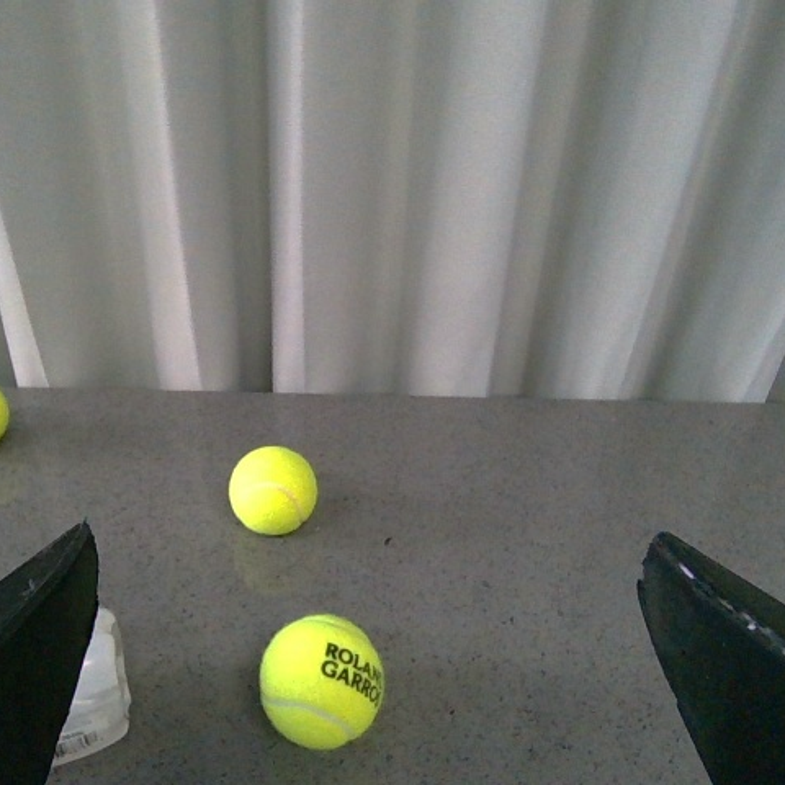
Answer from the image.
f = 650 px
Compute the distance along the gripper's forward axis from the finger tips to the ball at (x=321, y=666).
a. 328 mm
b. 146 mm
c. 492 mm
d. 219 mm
b. 146 mm
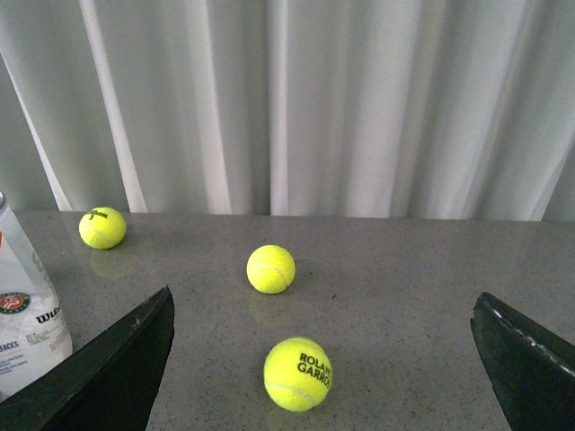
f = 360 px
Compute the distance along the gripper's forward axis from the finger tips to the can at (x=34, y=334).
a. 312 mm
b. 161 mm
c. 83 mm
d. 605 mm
b. 161 mm
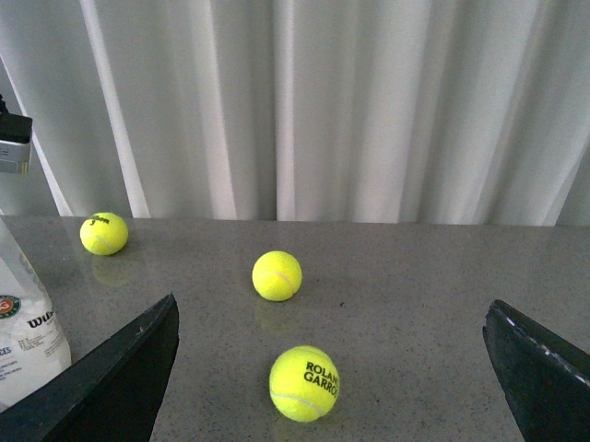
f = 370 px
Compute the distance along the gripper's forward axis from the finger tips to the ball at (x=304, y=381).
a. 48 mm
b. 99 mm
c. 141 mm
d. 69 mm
c. 141 mm
